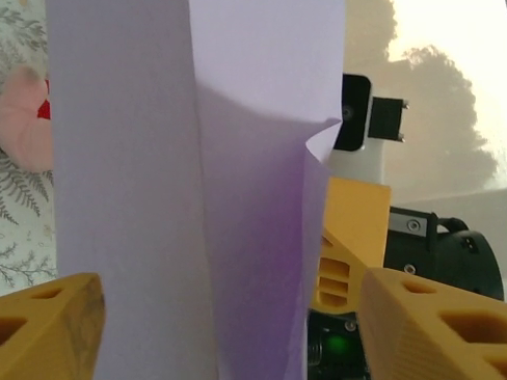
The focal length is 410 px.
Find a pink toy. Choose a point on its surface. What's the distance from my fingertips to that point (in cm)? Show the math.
Where the fingertips would meet: pixel (230, 290), depth ≈ 9.3 cm
Pink toy: pixel (24, 137), depth ≈ 33.7 cm
Ahead = object depth − fingertip depth = 33.7 − 9.3 = 24.4 cm
Right of the fingertips ≈ -16.5 cm
Down from the fingertips ≈ -3.5 cm
Straight-line distance = √(ahead² + right² + down²) = √(24.4² + (-16.5)² + (-3.5)²) = 29.7 cm
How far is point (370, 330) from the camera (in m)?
0.087
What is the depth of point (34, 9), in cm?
44.2
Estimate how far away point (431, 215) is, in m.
0.198
